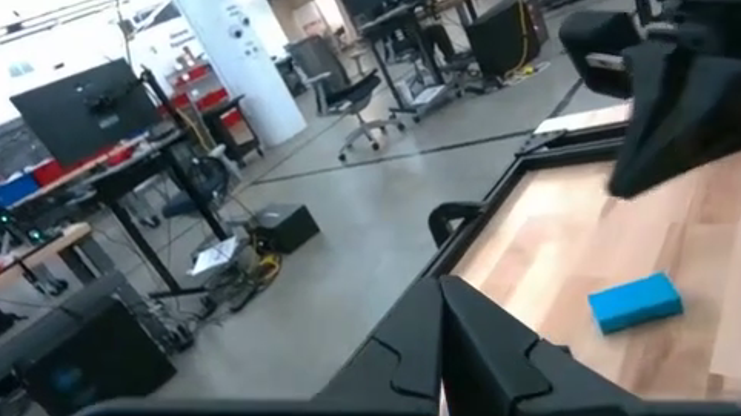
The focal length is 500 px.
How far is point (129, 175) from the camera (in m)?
3.10
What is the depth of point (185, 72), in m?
5.00
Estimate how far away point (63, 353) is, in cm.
226.4
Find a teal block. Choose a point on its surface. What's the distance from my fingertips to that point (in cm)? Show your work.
Where the fingertips would meet: pixel (441, 294), depth ≈ 11.0 cm
Teal block: pixel (635, 303), depth ≈ 38.2 cm
Forward = object depth - fingertip depth = 38.2 - 11.0 = 27.2 cm
Right of the fingertips ≈ 17.5 cm
Down from the fingertips ≈ 5.5 cm
Straight-line distance = √(forward² + right² + down²) = √(27.2² + 17.5² + 5.5²) = 32.8 cm
